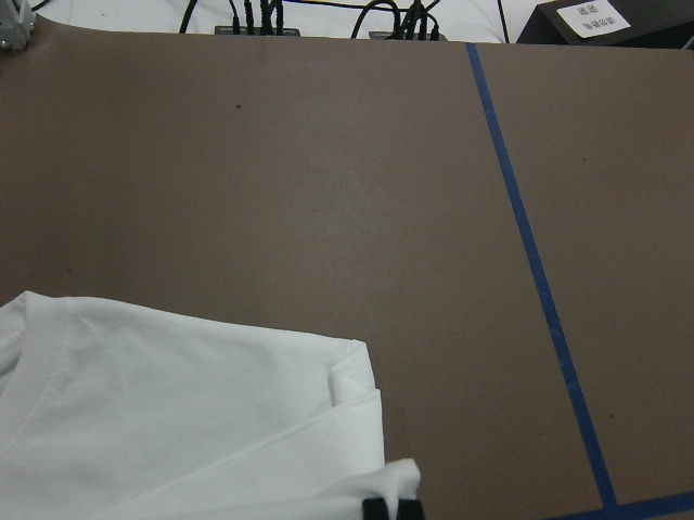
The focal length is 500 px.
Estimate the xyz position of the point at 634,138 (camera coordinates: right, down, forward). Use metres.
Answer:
(0.259, -0.109, 0.452)

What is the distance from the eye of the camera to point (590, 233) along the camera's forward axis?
399 millimetres

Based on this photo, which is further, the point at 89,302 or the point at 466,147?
the point at 466,147

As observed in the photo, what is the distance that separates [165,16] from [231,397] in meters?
0.469

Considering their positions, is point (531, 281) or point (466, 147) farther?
point (466, 147)

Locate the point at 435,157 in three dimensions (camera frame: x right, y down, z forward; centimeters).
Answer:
(7.1, -8.2, 40.7)

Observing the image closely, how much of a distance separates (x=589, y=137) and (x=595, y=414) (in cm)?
24.4

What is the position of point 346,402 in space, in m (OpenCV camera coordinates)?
(-0.001, 0.088, 0.304)

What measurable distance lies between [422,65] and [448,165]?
0.356 feet

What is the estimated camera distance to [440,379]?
0.327 meters

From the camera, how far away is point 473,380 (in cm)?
33.0

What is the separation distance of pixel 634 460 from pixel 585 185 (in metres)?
0.215

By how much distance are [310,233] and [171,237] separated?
95 millimetres

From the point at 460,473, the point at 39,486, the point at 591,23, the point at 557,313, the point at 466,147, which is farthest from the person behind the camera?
the point at 591,23

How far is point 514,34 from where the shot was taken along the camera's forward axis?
0.645 m

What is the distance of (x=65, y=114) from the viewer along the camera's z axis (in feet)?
1.214

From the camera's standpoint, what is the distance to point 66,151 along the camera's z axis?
14.05 inches

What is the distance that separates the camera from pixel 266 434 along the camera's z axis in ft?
0.952

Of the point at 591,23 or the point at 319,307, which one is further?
the point at 591,23

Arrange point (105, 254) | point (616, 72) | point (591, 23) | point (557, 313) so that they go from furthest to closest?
1. point (591, 23)
2. point (616, 72)
3. point (557, 313)
4. point (105, 254)

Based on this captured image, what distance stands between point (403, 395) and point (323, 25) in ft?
1.516

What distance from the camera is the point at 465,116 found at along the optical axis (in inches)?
17.00

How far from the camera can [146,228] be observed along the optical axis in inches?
13.42
